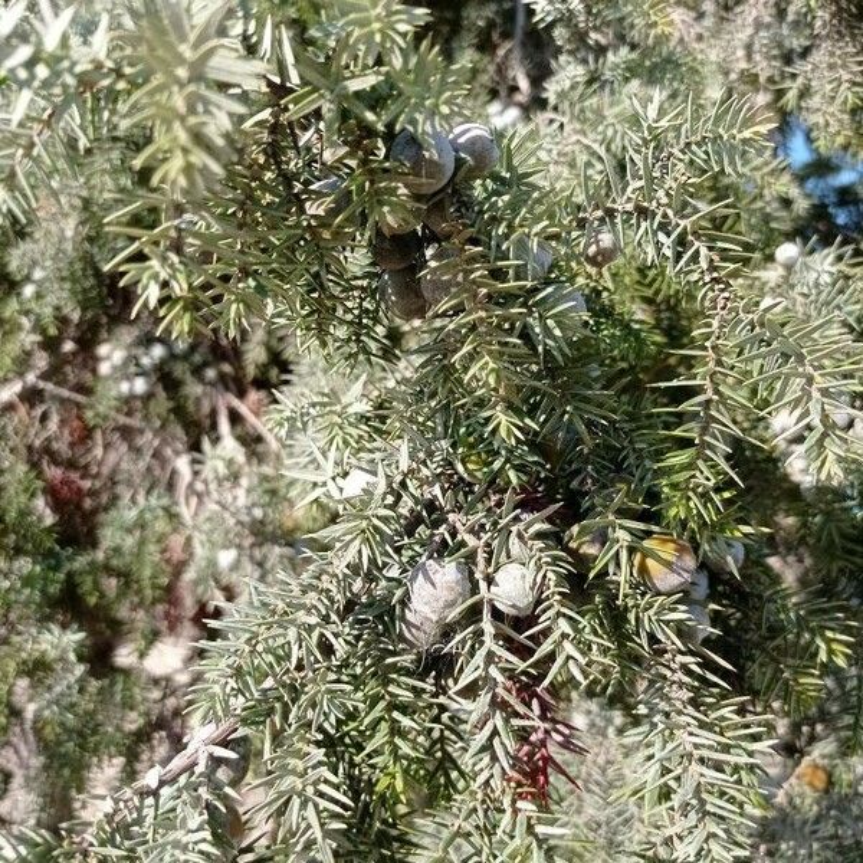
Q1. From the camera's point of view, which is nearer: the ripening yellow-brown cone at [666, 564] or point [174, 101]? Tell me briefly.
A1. Point [174, 101] is closer to the camera.

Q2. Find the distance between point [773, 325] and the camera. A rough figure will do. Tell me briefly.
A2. About 26 cm from the camera.

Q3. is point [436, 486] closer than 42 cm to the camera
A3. yes

